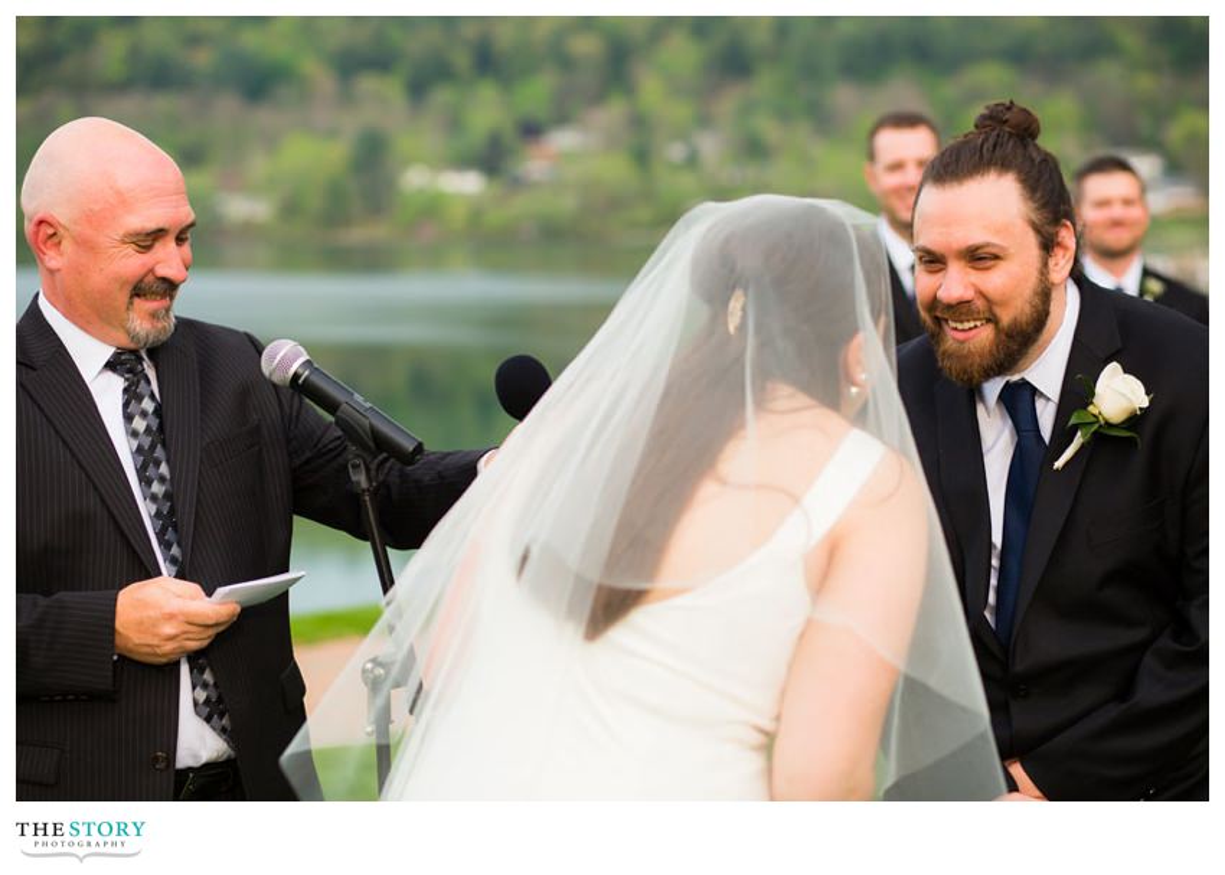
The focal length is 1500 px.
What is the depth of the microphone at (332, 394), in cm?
301.0
